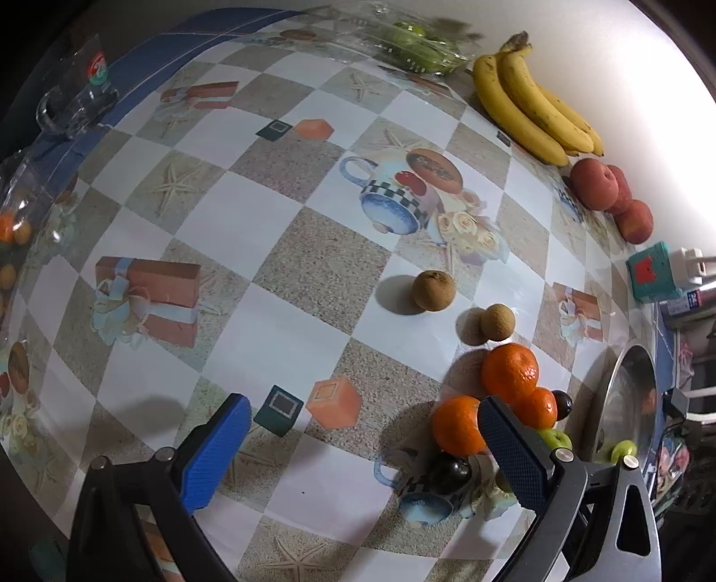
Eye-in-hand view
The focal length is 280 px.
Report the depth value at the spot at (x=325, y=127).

About 0.184 m.

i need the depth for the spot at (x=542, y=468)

About 0.060 m.

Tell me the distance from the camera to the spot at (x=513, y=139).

About 0.242 m.

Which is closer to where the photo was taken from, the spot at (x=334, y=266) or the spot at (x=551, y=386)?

The spot at (x=334, y=266).

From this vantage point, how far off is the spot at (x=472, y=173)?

About 0.209 m.

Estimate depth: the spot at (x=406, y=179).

About 0.190 m.

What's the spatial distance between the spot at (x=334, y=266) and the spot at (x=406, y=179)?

About 0.093 m.

